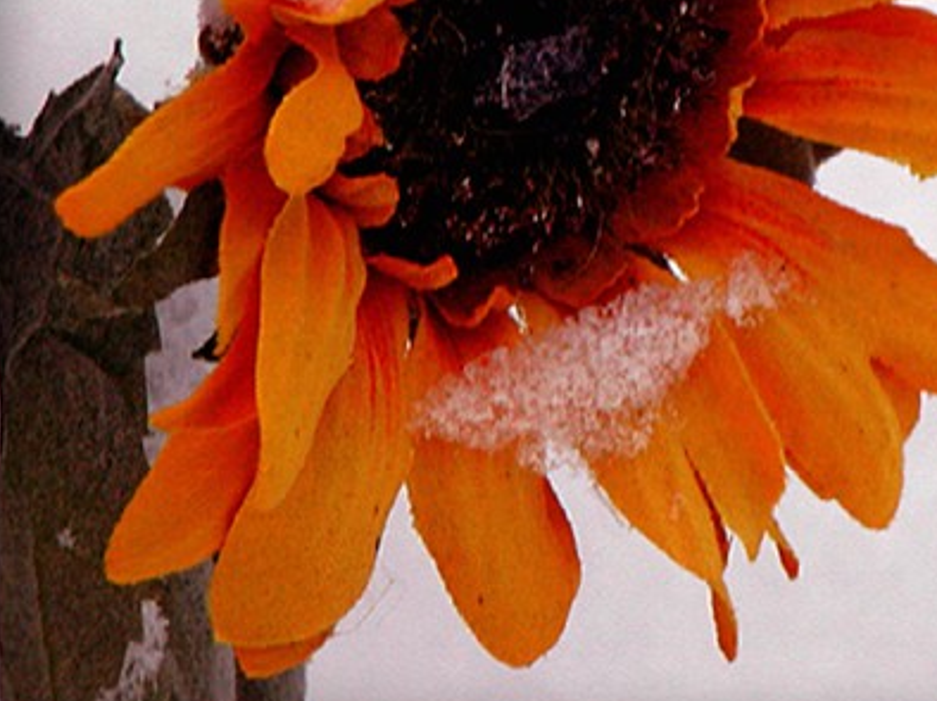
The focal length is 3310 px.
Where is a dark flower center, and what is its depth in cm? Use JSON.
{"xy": [545, 74], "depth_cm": 34.5}
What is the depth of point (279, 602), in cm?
33.7
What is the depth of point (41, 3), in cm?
36.7
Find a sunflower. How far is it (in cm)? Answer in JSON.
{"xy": [600, 122], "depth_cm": 35.1}
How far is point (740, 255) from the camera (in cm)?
35.1
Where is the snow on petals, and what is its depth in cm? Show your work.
Pixel: (593, 369)
Endpoints: (417, 431), (783, 279)
Size in pixels = √((783 - 417)² + (431 - 279)²) = 396 px
Real size ≈ 4.2 cm
Depth = focal length · real size / size in pixels = 3310 · 4.2 / 396 = 35.1 cm
